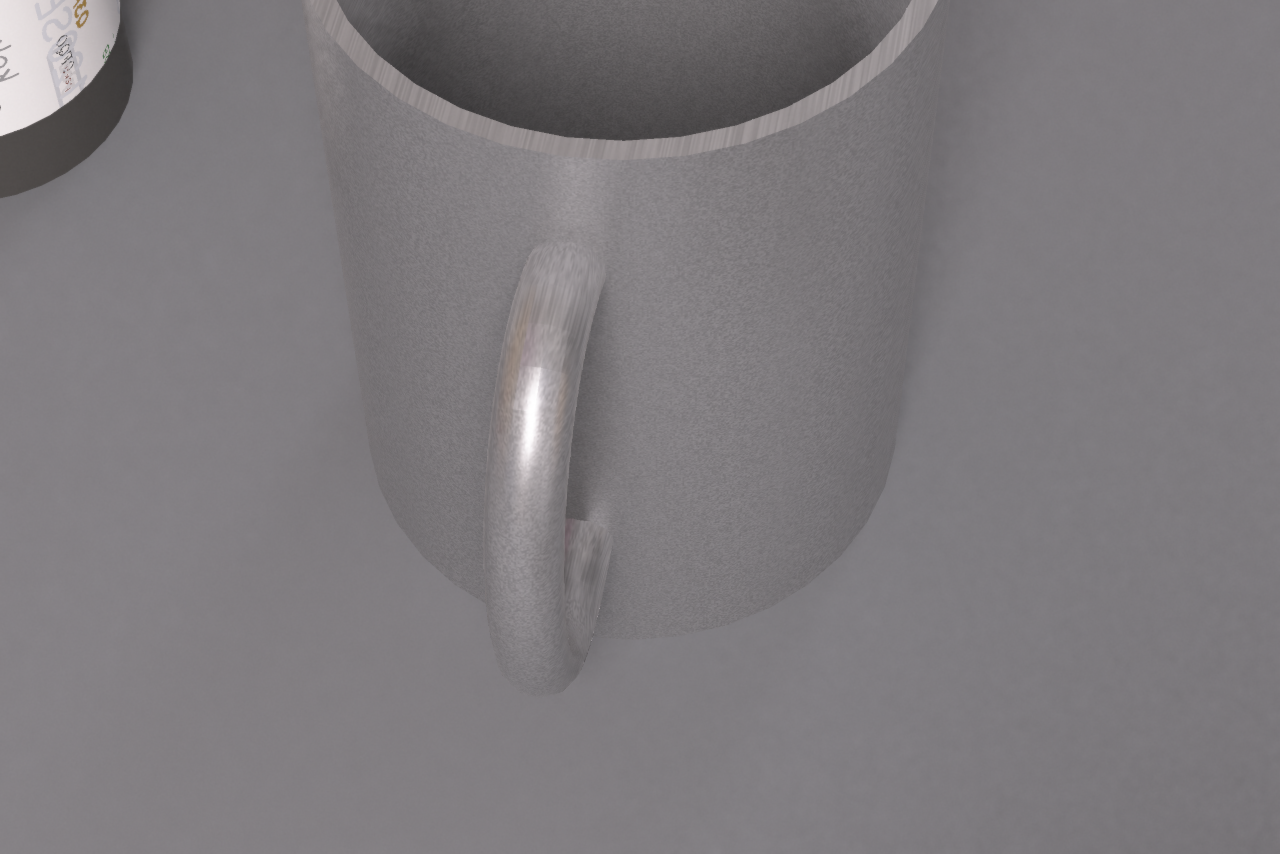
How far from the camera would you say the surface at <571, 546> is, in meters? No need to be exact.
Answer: 0.39 m
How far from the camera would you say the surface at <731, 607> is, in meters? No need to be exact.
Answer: 0.41 m
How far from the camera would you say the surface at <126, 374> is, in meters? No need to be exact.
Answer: 0.44 m
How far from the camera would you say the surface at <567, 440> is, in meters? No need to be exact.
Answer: 0.33 m
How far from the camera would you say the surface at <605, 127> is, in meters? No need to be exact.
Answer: 0.44 m
